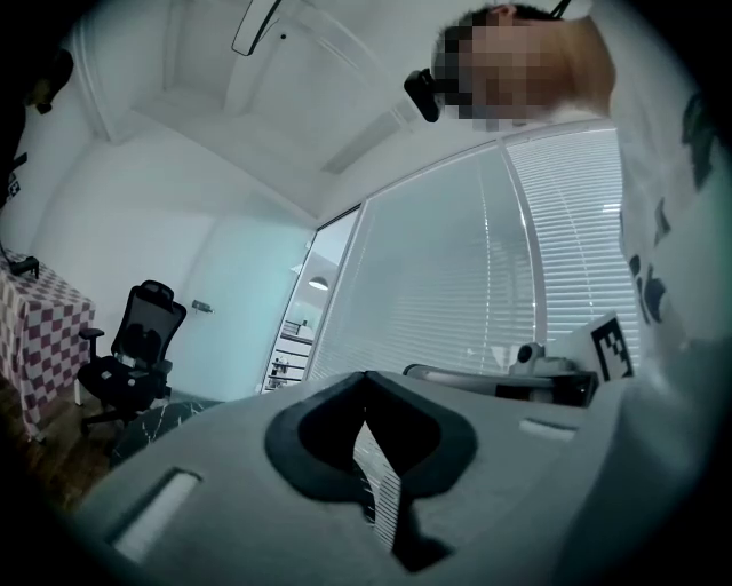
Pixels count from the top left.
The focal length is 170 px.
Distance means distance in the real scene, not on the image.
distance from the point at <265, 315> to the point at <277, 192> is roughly 1.50 m
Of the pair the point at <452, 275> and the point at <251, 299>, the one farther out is the point at <251, 299>.
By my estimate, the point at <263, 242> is 1.75 m from the camera.
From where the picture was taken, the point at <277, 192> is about 1.85 m away.
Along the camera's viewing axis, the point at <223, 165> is 1.36 m out.
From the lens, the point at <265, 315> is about 1.75 m away.
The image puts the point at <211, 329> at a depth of 1.33 m.
